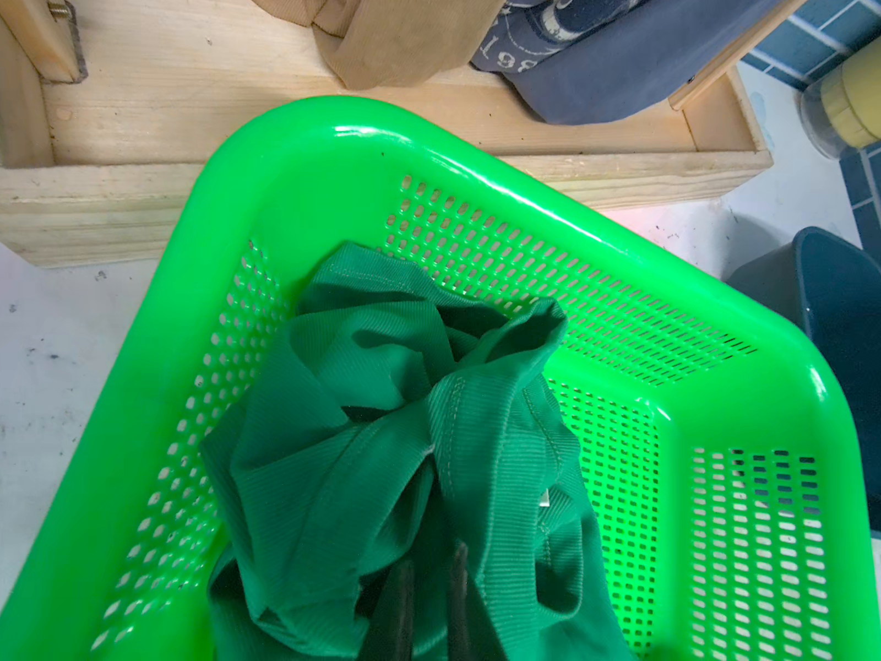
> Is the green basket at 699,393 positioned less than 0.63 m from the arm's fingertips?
yes
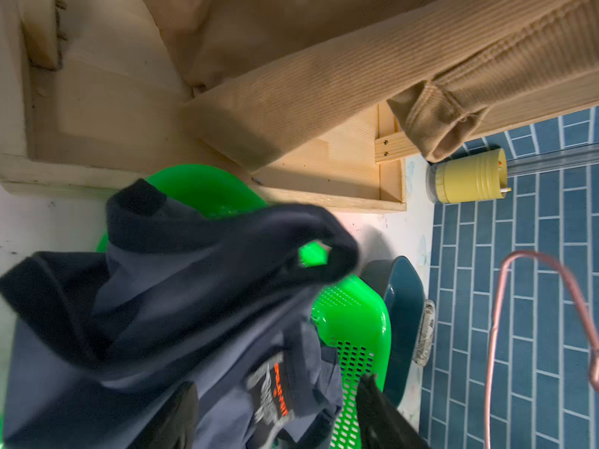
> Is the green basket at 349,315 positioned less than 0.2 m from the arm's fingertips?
no
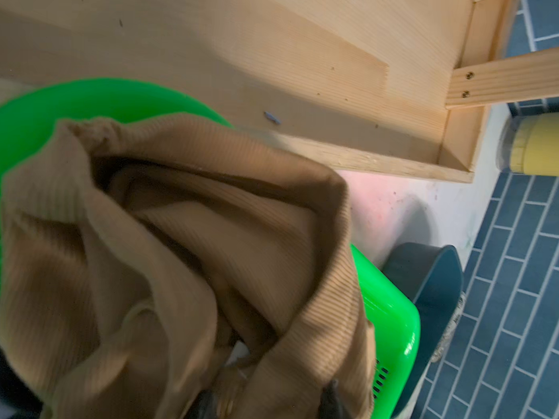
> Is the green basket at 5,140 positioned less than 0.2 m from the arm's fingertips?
yes
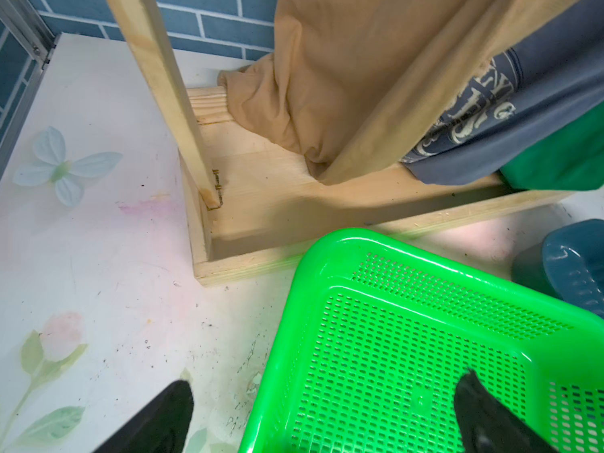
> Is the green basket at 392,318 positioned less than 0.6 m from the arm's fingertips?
yes
